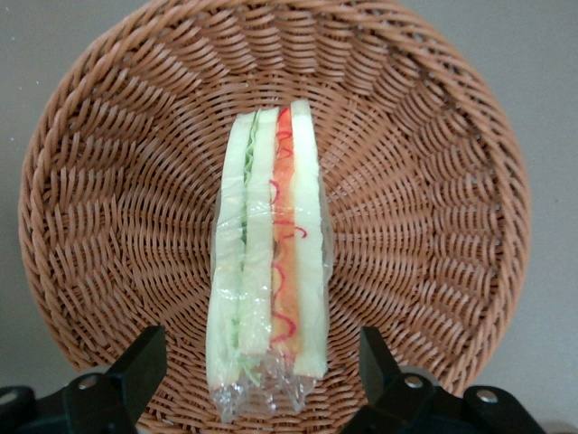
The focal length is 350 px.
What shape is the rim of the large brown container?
Round
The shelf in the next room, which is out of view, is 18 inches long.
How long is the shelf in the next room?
18 inches
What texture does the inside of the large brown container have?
It has a woven wicker texture with ridges running out from the middle.
Is the basket near (x=433, y=181) farther from the camera than the sandwich near (x=267, y=262)?
yes
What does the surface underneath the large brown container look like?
It is a plain, smooth grey surface.
